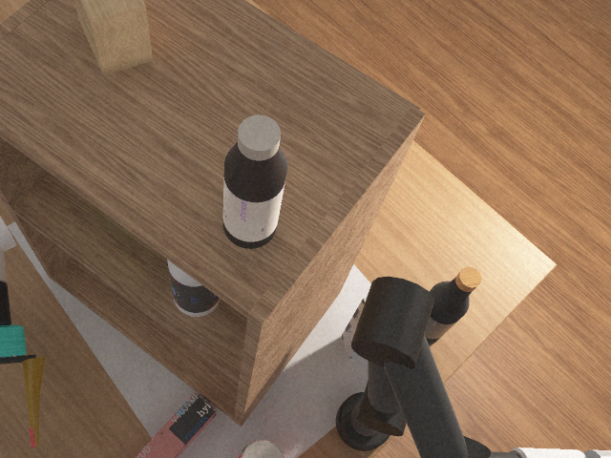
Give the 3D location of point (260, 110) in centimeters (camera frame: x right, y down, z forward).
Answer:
(-4.4, -11.6, 65.9)

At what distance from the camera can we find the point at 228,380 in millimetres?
1042

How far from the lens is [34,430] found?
878 millimetres

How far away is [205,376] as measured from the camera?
1040 millimetres

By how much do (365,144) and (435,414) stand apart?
0.273 m

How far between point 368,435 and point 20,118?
2.191 ft

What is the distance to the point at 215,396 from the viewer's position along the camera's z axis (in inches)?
40.49

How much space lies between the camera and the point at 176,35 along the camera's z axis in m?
0.686

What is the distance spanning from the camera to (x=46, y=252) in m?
1.000

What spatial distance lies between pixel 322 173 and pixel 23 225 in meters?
0.480

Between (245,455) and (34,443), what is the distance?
27.9 centimetres

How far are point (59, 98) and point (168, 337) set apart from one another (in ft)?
1.692

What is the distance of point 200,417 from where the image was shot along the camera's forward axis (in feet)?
3.253

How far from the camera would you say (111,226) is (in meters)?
0.858

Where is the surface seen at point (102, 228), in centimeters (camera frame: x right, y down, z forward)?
(-26.0, -0.1, 85.5)

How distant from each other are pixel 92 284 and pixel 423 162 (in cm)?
63.6

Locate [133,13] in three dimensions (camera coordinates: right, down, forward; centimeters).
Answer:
(-15.5, -19.4, 60.3)

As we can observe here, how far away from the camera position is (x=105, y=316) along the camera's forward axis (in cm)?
106.1
